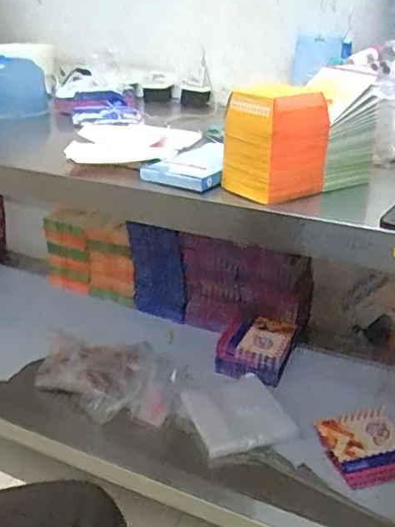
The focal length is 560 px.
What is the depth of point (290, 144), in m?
0.81
